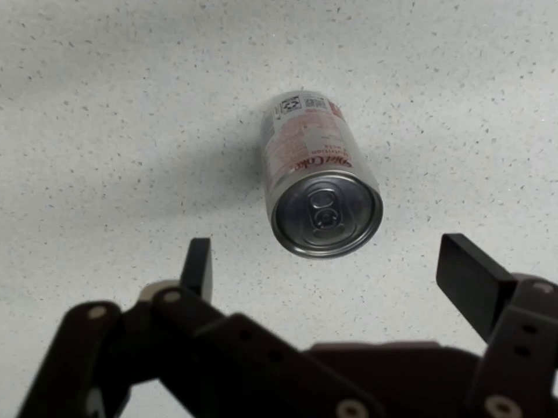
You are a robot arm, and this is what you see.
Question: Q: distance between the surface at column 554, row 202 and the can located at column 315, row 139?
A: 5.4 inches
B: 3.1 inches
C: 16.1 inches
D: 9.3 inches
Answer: D: 9.3 inches

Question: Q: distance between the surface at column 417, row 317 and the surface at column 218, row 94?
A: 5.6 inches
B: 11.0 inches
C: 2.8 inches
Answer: B: 11.0 inches

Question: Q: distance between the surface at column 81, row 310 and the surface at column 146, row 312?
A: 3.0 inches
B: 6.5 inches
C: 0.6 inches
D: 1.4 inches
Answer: C: 0.6 inches

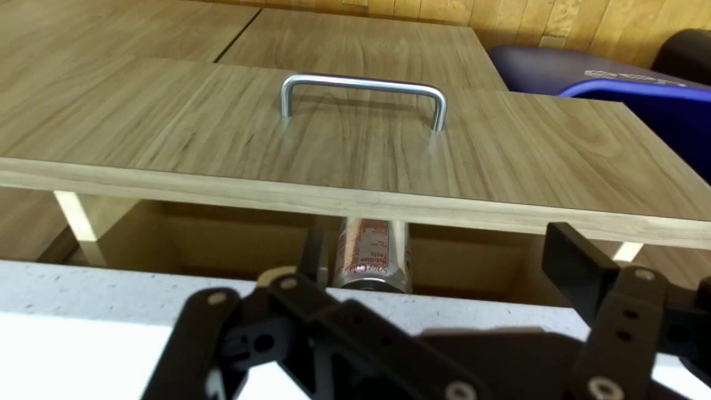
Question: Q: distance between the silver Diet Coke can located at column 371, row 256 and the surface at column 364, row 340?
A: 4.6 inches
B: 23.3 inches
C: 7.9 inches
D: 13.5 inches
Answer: C: 7.9 inches

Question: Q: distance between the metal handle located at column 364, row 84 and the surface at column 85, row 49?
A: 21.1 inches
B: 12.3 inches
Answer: A: 21.1 inches

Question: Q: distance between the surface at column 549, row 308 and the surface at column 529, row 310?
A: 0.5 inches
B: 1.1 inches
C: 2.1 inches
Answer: A: 0.5 inches

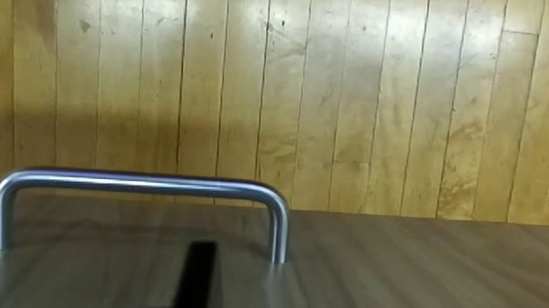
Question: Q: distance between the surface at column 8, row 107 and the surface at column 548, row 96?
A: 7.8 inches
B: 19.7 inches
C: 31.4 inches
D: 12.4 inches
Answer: C: 31.4 inches

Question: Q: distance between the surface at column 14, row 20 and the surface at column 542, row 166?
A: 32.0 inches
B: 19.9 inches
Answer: A: 32.0 inches

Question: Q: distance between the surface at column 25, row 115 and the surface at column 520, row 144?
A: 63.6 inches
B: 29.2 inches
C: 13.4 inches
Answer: B: 29.2 inches

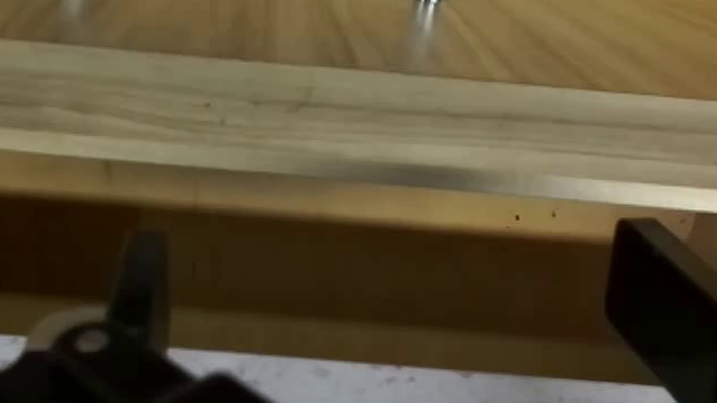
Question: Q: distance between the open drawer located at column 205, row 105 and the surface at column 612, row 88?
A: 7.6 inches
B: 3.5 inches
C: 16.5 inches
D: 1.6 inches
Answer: B: 3.5 inches

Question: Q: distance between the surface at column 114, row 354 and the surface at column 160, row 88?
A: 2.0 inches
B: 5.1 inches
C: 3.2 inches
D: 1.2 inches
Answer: C: 3.2 inches

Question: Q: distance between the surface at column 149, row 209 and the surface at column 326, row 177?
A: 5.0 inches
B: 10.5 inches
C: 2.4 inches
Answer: A: 5.0 inches

